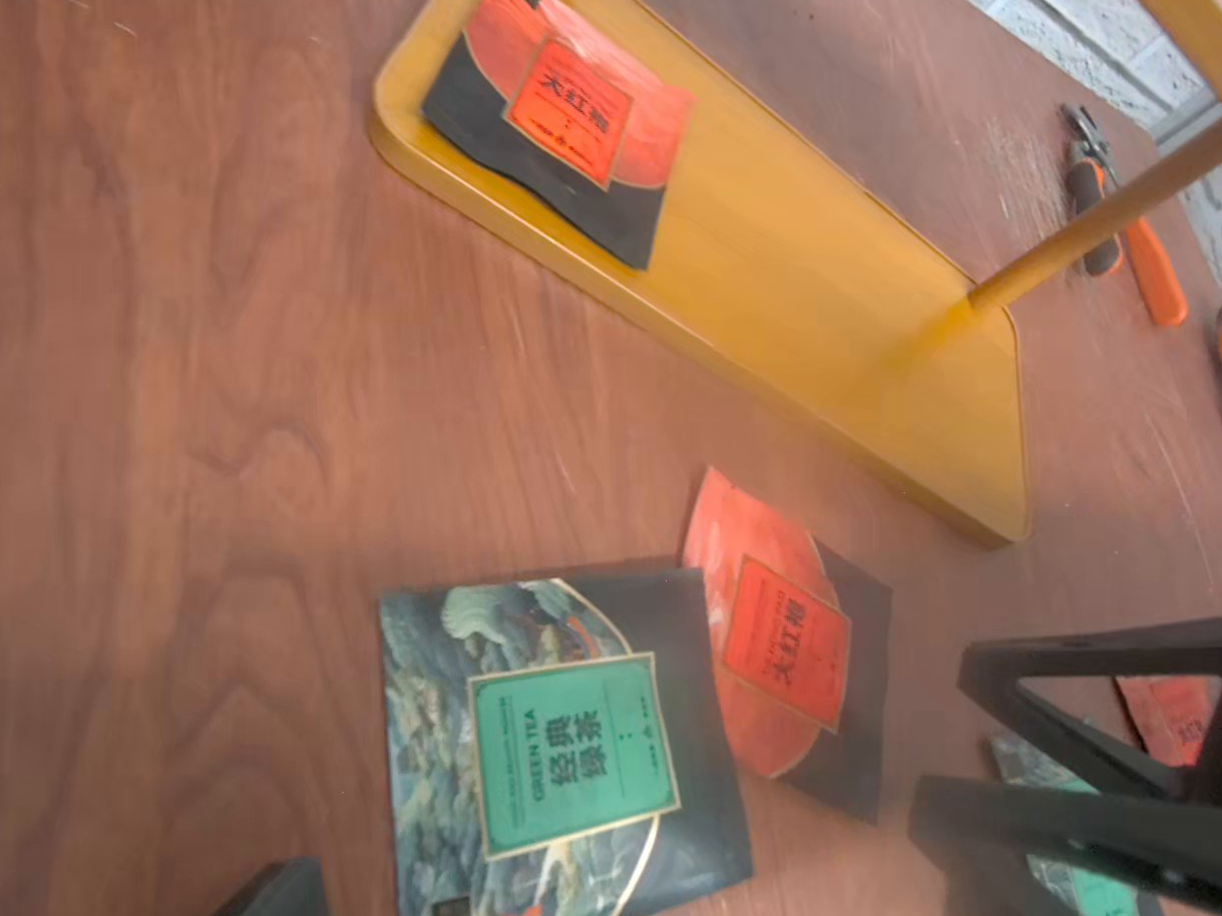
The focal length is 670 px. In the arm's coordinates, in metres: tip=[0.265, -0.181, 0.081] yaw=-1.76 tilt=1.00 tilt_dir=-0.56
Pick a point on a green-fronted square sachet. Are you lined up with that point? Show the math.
Green-fronted square sachet: at (572, 743)
Where the gripper would land if lowered straight down: (485, 859)
Gap right in the picture: about 0.020 m
Gap up in the picture: about 0.024 m
Picture right, in the arm's axes = (cos(yaw), sin(yaw)) = (cos(-1.76), sin(-1.76)) = (-0.188, -0.982)
Picture up, in the arm's axes = (-sin(yaw), cos(yaw)) = (0.982, -0.188)
Move = gap right * picture right + gap up * picture up = 0.020 * (-0.188, -0.982) + 0.024 * (0.982, -0.188) = (0.020, -0.024) m
Goal = tip + move = (0.265, -0.181) + (0.020, -0.024) = (0.285, -0.205) m
Length of the move = sqrt(0.020^2 + (-0.024)^2) = 0.031 m
Lined up (within 0.02 m)? 0.031 >= 0.02, so no
